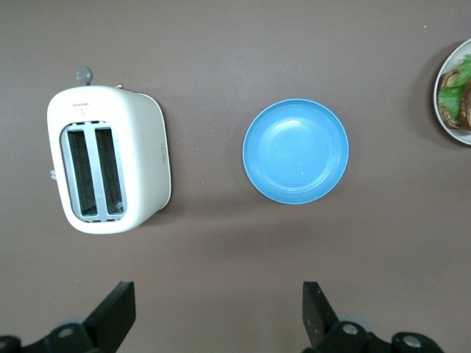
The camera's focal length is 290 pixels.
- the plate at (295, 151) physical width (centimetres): 19.7
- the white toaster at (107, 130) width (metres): 0.189
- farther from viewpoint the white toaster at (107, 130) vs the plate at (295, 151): plate
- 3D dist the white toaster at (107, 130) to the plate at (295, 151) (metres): 0.331
